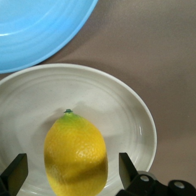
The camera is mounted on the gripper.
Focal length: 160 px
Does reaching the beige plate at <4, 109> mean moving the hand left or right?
Left, as far as I can tell.
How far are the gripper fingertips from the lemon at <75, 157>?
39 millimeters, roughly.
